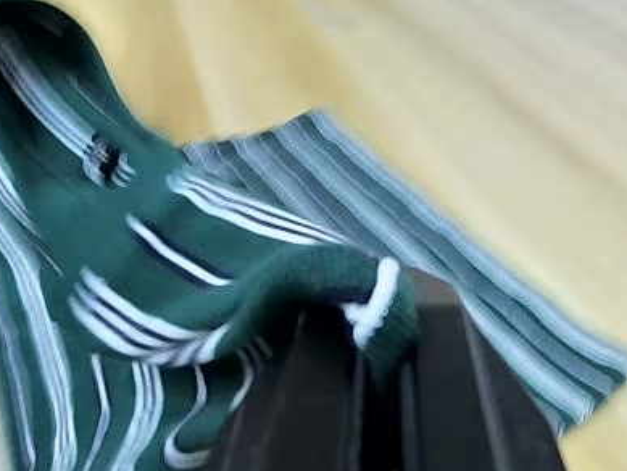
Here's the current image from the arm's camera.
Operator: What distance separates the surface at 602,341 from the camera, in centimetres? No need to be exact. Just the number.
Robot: 24
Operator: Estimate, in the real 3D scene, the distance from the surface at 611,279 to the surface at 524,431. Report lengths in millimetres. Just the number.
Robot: 264
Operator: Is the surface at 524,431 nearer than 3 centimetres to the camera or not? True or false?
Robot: False.
